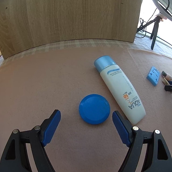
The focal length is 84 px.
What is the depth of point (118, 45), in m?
0.246
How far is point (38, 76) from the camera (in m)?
0.169
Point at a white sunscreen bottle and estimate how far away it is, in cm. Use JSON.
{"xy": [120, 89], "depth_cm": 13.2}
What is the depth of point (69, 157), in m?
0.098
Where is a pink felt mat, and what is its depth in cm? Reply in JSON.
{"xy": [38, 84], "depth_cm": 15.9}
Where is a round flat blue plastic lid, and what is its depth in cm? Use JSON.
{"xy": [94, 108], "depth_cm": 12.7}
